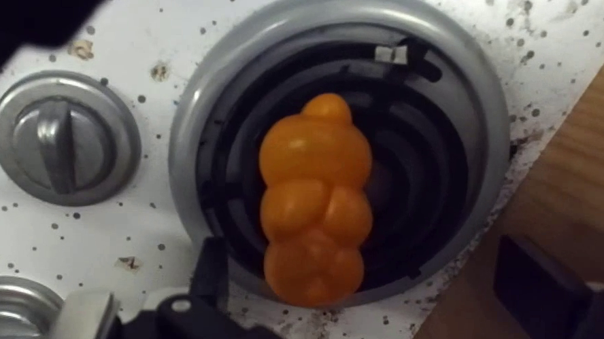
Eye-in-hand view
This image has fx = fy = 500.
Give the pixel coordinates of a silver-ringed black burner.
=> (423, 162)
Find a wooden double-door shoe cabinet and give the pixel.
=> Not in the image
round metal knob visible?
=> Yes
